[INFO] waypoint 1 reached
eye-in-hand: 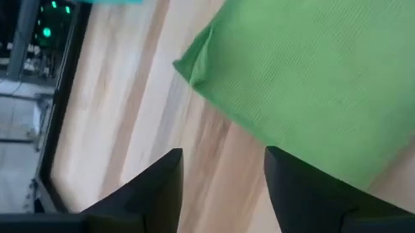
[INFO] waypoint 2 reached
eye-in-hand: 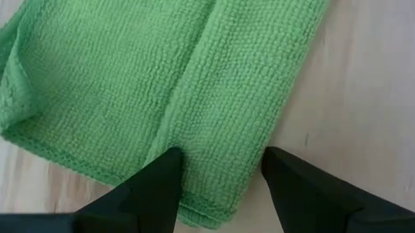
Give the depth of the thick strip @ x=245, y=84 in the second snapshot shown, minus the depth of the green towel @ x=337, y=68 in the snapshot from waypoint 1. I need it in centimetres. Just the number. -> -5.9
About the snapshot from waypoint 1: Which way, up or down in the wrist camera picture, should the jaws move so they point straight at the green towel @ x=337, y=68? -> up
